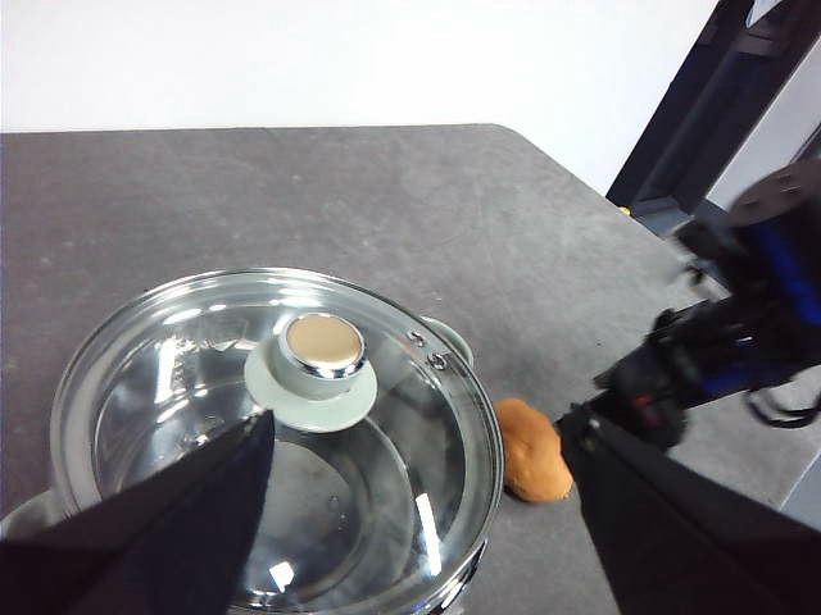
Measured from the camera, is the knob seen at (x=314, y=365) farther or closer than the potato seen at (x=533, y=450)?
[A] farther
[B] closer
B
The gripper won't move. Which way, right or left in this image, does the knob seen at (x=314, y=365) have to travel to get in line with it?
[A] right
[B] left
A
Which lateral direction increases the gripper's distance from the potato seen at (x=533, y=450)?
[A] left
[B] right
A
